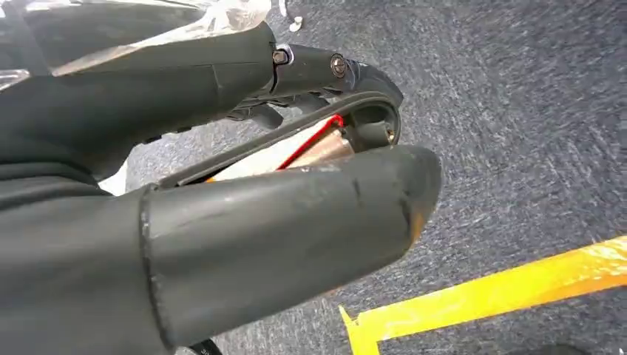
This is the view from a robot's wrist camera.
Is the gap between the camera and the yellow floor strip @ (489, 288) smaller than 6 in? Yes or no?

No.

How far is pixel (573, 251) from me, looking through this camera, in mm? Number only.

303

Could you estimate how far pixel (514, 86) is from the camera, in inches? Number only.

14.6

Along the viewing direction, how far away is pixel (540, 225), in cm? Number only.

32.3

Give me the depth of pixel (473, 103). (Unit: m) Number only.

0.394

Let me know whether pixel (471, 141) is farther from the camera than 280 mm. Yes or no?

Yes.

